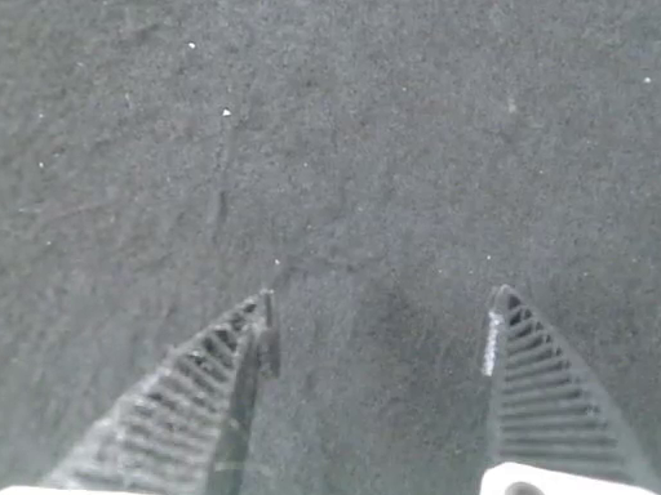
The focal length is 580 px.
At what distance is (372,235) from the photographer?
0.17m

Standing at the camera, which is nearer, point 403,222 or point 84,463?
point 84,463

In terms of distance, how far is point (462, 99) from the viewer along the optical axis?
0.17 m

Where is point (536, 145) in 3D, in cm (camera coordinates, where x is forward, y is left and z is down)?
(16.9, -5.9, -3.0)

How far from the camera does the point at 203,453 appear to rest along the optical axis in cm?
8.4

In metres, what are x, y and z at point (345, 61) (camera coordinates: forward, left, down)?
(0.173, -0.004, -0.055)

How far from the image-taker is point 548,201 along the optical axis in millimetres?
167

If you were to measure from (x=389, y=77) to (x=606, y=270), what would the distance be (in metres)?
0.08

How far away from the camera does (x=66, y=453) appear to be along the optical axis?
0.16 metres

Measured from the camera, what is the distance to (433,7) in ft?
0.57

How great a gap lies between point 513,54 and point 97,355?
14.7cm

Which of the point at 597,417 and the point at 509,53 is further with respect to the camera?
the point at 509,53

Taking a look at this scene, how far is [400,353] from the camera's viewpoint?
0.16m

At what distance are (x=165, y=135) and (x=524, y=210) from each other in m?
0.11

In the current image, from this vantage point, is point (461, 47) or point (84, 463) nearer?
point (84, 463)

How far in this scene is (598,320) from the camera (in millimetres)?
162

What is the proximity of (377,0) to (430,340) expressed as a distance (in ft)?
0.33

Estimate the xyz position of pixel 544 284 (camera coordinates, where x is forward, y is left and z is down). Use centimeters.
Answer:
(16.4, -6.0, 1.0)

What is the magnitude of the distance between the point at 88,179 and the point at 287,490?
0.10 meters

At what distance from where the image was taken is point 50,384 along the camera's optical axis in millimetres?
163

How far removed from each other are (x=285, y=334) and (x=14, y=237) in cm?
8.2
